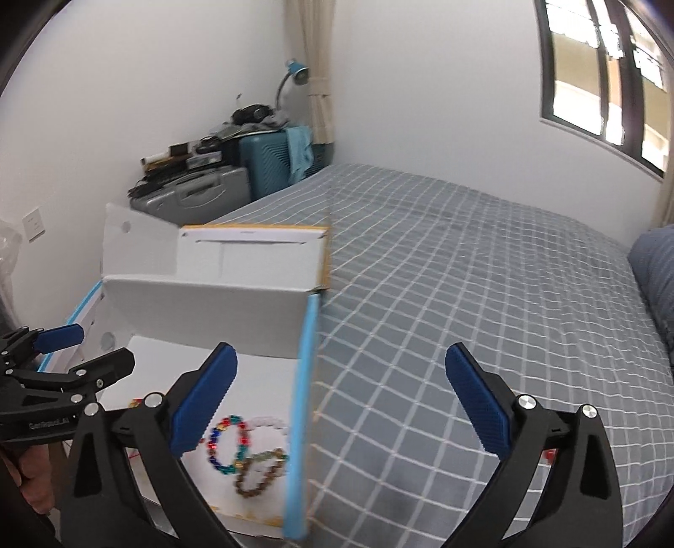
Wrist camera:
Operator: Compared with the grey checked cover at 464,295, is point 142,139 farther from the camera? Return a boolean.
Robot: True
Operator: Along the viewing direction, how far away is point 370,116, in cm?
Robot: Roughly 106.4 cm
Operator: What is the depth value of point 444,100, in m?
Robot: Roughly 0.861 m
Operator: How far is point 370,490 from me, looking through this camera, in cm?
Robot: Roughly 19.2 cm
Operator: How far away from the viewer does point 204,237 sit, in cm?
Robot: Roughly 49.5 cm
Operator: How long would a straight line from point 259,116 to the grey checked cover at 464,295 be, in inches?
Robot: Roughly 41.5 in
